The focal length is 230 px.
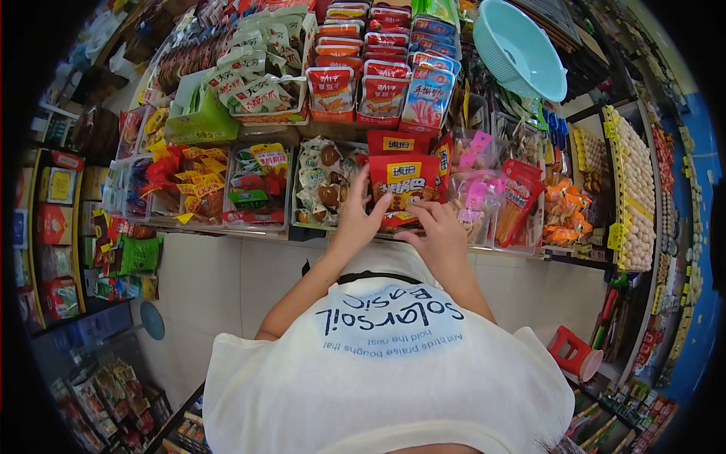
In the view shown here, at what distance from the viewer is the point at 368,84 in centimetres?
28.8

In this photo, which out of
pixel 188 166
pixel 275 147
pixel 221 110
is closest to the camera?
pixel 221 110

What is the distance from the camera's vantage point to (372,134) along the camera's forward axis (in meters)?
0.41

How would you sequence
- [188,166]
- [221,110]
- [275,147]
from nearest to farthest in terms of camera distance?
[221,110] → [275,147] → [188,166]

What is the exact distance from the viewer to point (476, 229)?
0.48 metres

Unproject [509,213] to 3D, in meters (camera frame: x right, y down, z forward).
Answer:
(0.344, -0.059, 0.509)

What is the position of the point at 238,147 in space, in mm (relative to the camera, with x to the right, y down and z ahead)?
(-308, -205, 447)

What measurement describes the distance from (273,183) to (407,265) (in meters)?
0.33

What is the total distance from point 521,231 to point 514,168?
0.22 m

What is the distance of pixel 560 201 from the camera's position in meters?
0.43

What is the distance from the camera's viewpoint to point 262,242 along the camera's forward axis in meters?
1.37

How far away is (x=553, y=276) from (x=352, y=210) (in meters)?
2.14

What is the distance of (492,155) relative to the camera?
472mm

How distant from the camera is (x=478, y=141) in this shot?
39.2 centimetres

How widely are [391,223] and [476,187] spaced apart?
0.18m

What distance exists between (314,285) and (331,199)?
195mm

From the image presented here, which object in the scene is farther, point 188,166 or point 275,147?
point 188,166

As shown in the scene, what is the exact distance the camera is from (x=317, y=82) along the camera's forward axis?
0.968 ft

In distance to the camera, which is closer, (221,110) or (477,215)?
(221,110)

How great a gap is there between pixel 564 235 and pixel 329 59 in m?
0.62

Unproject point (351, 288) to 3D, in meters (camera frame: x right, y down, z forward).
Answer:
(-0.031, 0.080, 0.354)

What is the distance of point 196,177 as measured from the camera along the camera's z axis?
0.42m
